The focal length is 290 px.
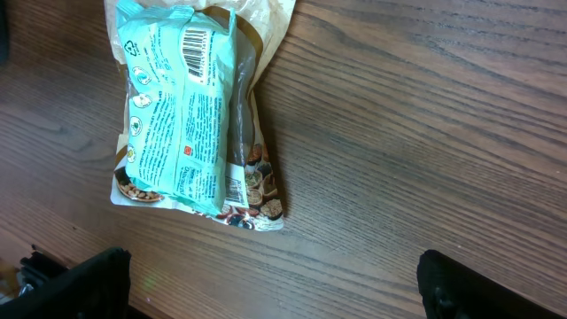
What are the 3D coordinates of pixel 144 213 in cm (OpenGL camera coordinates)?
(-13.8, -5.5, -29.0)

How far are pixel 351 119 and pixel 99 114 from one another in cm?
23.1

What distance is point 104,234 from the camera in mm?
322

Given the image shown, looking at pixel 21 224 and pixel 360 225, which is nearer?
pixel 360 225

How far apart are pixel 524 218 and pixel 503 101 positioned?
7.6cm

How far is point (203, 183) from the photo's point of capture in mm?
178

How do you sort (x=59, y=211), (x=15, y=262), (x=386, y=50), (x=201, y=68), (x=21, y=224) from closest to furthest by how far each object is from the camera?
(x=201, y=68) → (x=386, y=50) → (x=59, y=211) → (x=21, y=224) → (x=15, y=262)

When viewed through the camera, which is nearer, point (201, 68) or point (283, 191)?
point (201, 68)

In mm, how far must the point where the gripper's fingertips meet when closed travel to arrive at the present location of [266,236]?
158

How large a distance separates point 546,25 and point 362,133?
10.8 centimetres

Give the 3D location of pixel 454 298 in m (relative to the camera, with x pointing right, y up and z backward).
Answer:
(0.047, -0.038, -0.077)

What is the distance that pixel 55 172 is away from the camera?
0.317 m

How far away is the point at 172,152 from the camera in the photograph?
0.183m

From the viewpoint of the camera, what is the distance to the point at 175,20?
0.158 meters

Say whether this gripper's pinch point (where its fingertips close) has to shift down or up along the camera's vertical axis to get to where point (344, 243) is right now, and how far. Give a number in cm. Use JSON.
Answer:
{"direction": "down", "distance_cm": 3.2}

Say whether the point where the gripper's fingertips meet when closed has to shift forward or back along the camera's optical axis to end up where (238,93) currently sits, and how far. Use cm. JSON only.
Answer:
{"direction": "forward", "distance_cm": 7.5}

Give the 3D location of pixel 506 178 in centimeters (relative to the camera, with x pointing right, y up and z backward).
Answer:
(13.9, -1.2, -17.5)

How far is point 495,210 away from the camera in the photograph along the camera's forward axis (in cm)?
18.3

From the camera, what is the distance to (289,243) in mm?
243

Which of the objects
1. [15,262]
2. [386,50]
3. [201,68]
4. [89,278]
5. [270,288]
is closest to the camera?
[89,278]

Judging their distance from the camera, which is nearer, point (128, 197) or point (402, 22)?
point (402, 22)

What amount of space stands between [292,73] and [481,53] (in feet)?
0.365

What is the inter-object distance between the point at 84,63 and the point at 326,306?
0.305 meters

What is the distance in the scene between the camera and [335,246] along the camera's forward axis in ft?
0.755

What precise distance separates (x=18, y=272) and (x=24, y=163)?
0.652 feet

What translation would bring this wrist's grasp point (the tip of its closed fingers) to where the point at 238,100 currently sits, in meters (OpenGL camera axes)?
(-0.025, 0.069, -0.077)

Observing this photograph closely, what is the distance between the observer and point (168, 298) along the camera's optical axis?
1.050 ft
